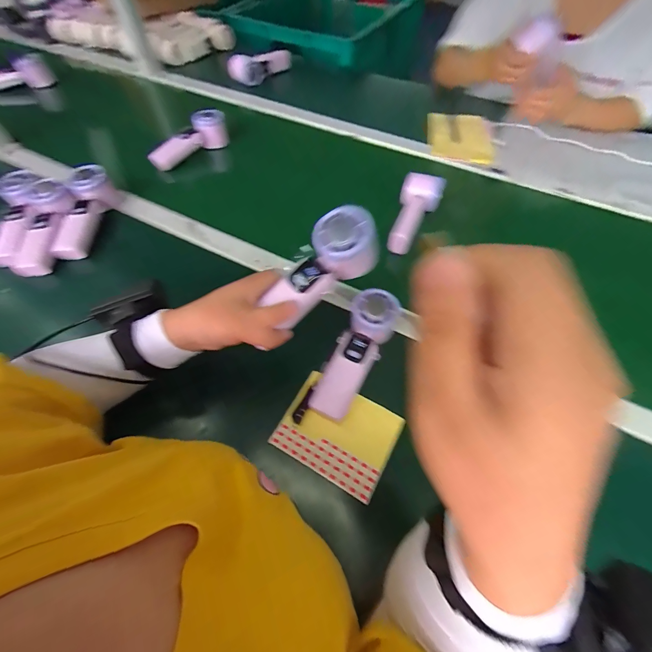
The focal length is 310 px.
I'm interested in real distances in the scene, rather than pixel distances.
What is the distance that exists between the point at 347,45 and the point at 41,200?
3.164ft

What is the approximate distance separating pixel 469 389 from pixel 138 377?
1.038ft

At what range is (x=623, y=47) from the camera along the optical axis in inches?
25.48

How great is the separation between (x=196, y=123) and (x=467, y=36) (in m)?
0.677

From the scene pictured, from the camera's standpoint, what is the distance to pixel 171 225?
541 millimetres

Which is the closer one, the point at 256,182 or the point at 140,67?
the point at 256,182

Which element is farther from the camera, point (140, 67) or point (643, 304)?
point (140, 67)

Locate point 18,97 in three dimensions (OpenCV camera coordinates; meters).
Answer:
(-0.813, -0.604, 0.819)

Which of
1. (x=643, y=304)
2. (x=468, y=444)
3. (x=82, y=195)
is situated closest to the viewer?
(x=468, y=444)

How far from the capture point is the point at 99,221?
50.1 centimetres

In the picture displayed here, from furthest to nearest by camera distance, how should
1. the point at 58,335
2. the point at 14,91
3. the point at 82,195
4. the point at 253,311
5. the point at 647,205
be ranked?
the point at 14,91 → the point at 647,205 → the point at 82,195 → the point at 58,335 → the point at 253,311

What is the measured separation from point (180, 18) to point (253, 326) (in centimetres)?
118.7

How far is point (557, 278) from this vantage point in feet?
0.323

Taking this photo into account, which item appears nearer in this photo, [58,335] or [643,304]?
[58,335]

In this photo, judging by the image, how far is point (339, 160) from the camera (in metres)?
0.742

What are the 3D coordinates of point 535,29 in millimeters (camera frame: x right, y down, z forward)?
(360, -509, 531)

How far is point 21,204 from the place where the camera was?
19.88 inches

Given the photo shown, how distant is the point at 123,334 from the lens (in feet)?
1.004

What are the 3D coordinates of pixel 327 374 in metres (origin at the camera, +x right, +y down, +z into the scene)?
(0.002, 0.056, 0.359)

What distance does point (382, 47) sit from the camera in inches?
42.46

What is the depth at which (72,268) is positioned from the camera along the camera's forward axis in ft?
1.641

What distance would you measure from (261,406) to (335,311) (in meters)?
0.174

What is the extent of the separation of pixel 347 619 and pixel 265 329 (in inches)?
8.87
